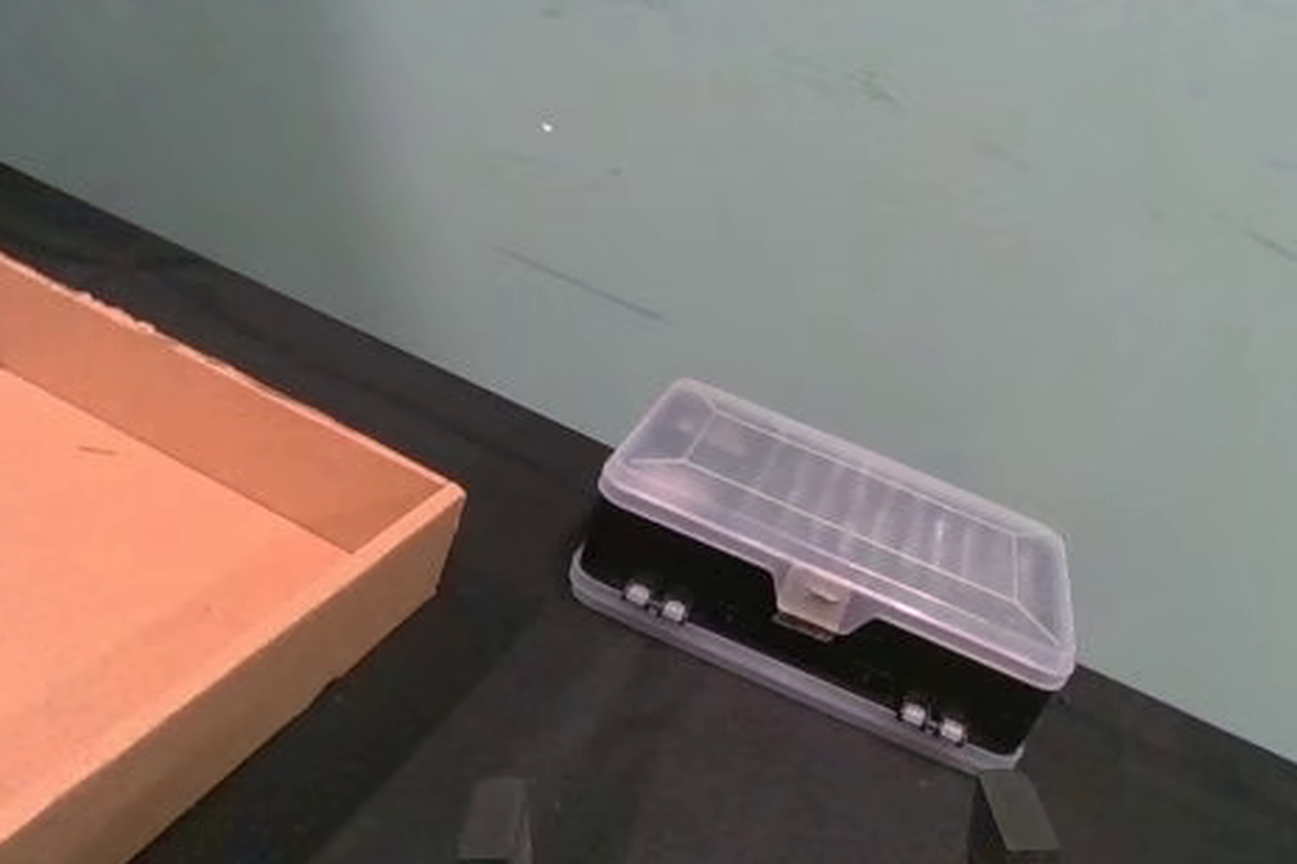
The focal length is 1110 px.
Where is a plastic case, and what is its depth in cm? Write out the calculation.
Position in the image: (839, 574)
Edge pixels: (599, 481), (1069, 676)
Apparent size = √((1069 - 599)² + (676 - 481)²) = 509 px
Real size ≈ 15.0 cm
Distance = focal length · real size / apparent size = 1110 · 15.0 / 509 = 32.7 cm
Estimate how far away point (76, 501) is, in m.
0.325
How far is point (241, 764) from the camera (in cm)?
26.4
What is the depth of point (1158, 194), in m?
0.587
